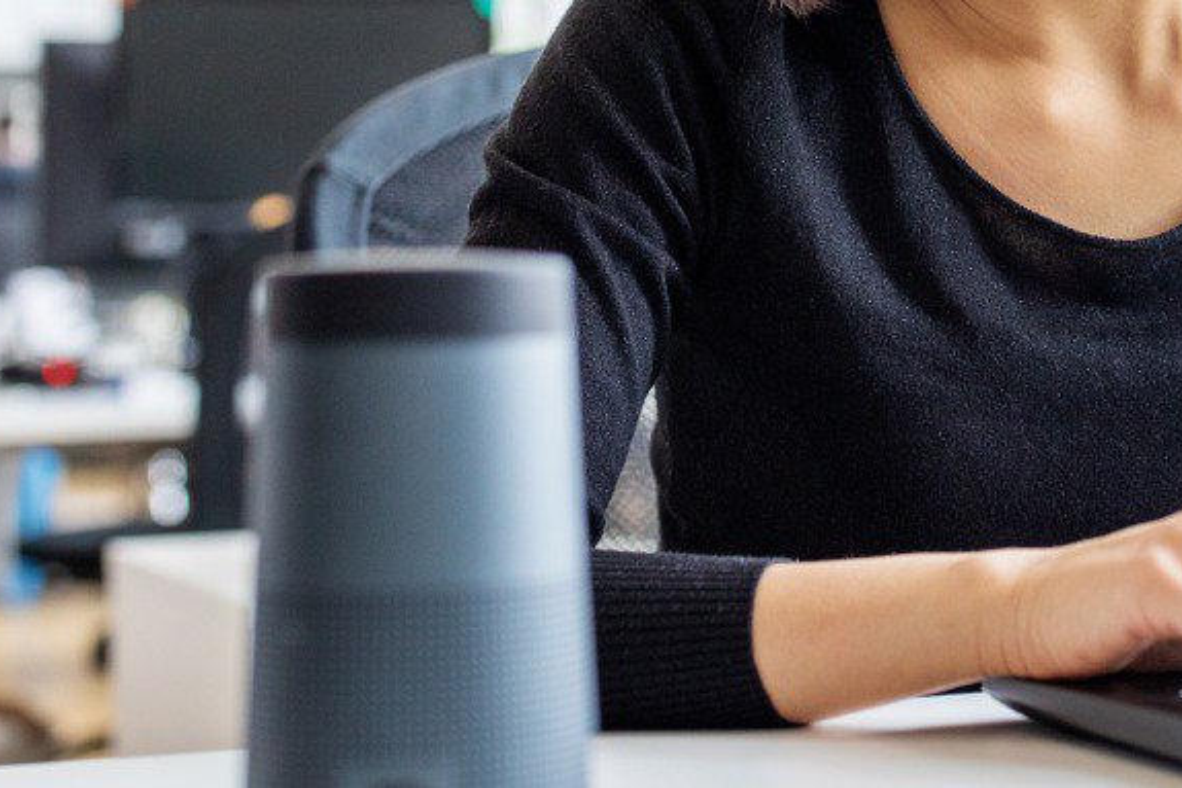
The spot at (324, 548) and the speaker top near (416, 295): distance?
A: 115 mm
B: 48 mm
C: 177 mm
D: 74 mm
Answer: D: 74 mm
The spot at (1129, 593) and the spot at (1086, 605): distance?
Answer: 22 mm
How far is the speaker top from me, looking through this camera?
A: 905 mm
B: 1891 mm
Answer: A: 905 mm
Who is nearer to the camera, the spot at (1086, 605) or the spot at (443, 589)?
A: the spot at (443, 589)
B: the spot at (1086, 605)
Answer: A: the spot at (443, 589)
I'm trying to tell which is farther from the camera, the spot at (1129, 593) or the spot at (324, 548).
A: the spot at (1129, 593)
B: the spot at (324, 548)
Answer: A: the spot at (1129, 593)
